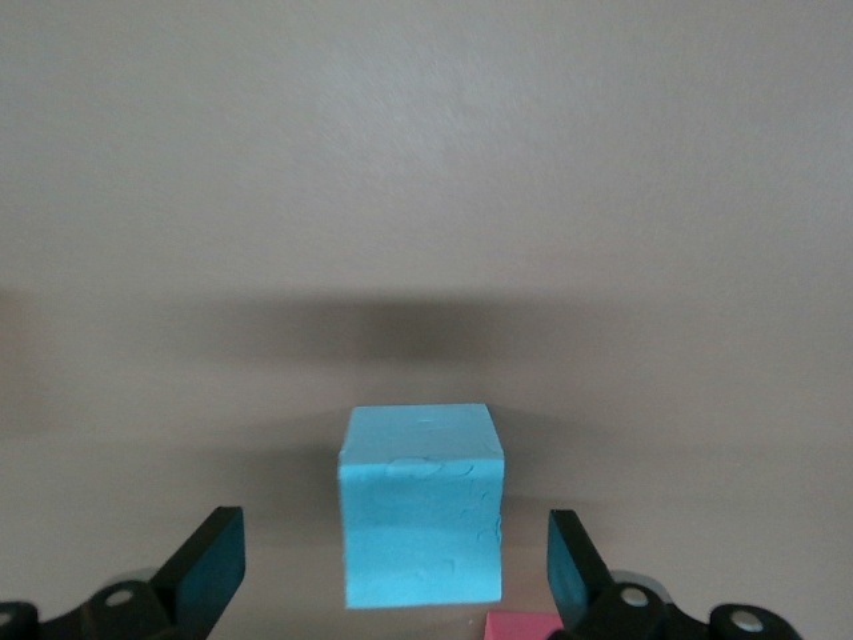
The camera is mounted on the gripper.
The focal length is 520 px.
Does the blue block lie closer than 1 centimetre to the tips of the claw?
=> No
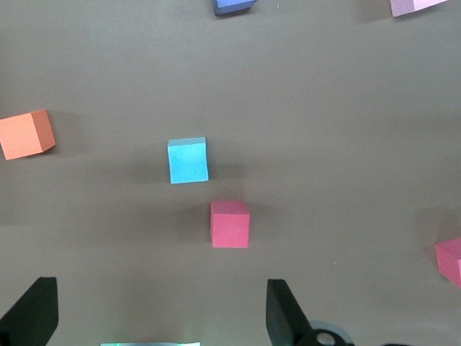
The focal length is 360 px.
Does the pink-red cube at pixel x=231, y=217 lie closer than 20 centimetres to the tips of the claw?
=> No
